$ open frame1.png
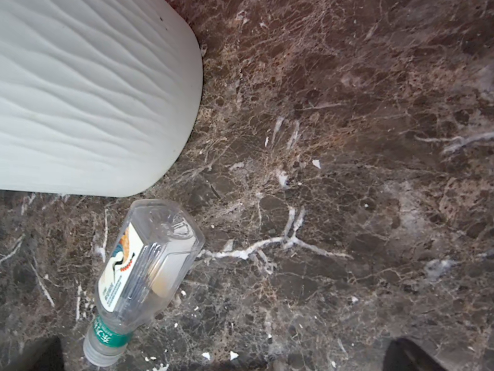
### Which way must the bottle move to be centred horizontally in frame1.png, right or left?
right

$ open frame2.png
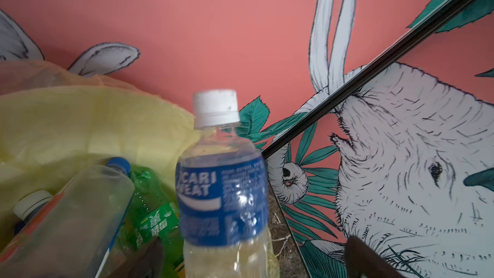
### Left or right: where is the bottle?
left

